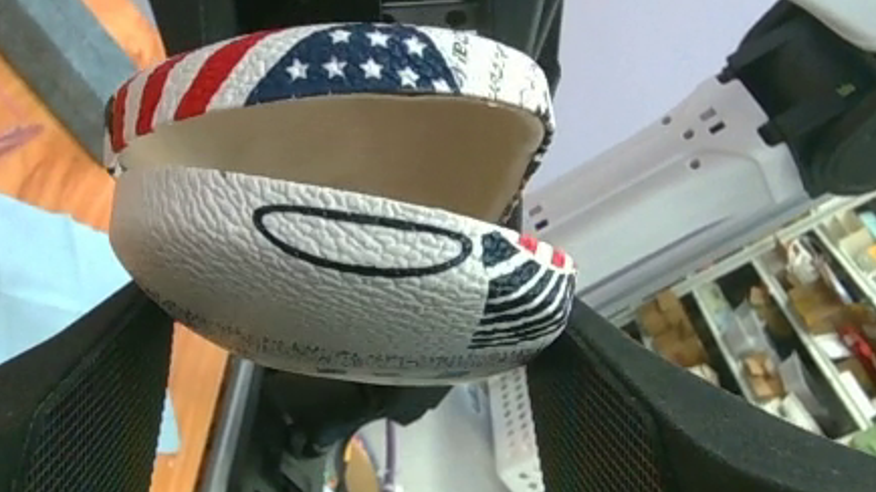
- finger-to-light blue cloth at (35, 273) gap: 0.338 m
